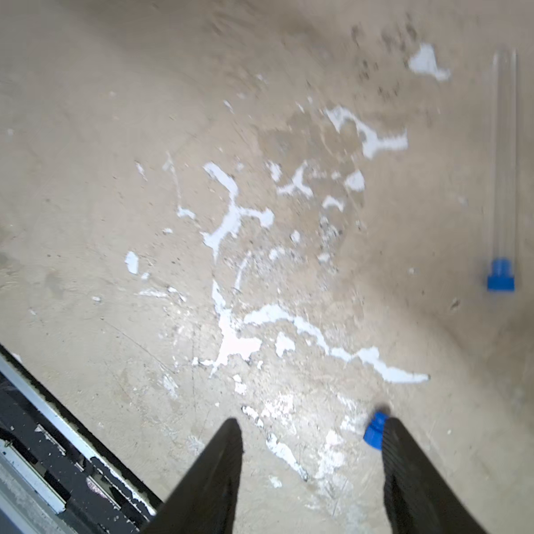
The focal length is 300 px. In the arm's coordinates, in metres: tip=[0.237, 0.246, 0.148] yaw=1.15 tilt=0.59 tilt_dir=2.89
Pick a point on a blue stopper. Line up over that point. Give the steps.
Blue stopper: at (499, 281)
Spot straight below the gripper: (330, 360)
Offset right in the image ≈ 0.114 m
Offset up in the image ≈ 0.054 m
Image right, in the arm's axes = (cos(yaw), sin(yaw)) = (cos(1.15), sin(1.15)) = (0.408, 0.913)
Image up, in the arm's axes = (-sin(yaw), cos(yaw)) = (-0.913, 0.408)
Move = offset right × image right + offset up × image up = 0.114 × (0.408, 0.913) + 0.054 × (-0.913, 0.408) = (-0.003, 0.126) m
Target = tip + move = (0.237, 0.246) + (-0.003, 0.126) = (0.234, 0.372) m
Distance to move = √((-0.003)² + 0.126²) = 0.126 m
Already lined up (within 0.02 m)? 0.126 ≥ 0.02, so no
